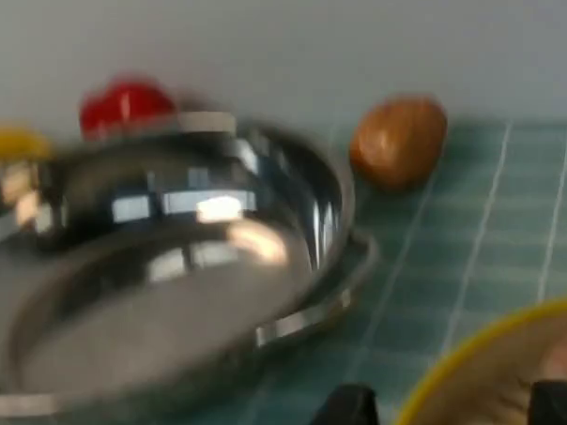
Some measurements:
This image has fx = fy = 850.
The depth of the surface at (x=0, y=37) is 78.3 cm.
The depth of the surface at (x=356, y=40) exceeds that of the surface at (x=193, y=348) by 12.4 cm.
The distance of the surface at (x=228, y=87) from the surface at (x=130, y=162) is about 14.4 cm.
Looking through the camera, the surface at (x=325, y=338) is about 50.2 cm away.
The surface at (x=130, y=162) has a depth from the camera of 61.6 cm.
The z-distance from the camera to the surface at (x=165, y=32) is 70.9 cm.
